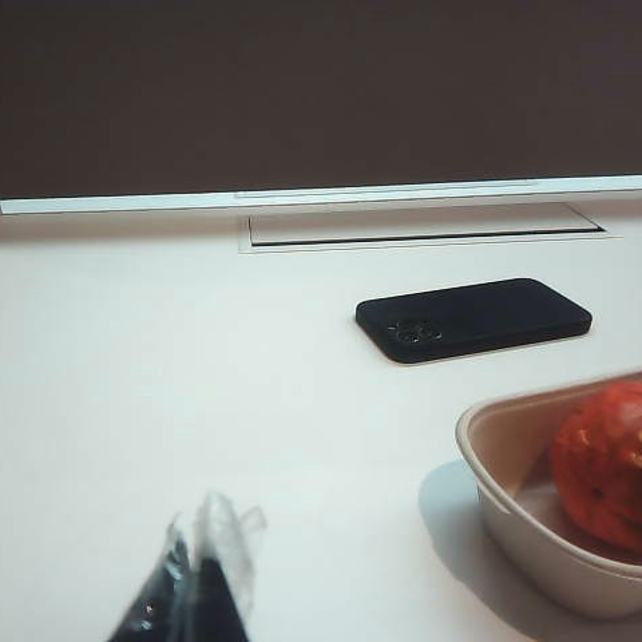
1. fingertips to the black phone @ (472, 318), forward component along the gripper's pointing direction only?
34.2 cm.
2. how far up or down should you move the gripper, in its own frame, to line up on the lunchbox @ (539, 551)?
Down: 11.7 cm.
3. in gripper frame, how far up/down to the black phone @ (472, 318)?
Down: 14.2 cm.
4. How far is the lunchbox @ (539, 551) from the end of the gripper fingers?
19.9 cm.
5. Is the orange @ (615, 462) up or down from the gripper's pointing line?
Down.
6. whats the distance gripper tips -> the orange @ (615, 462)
23.0 cm.
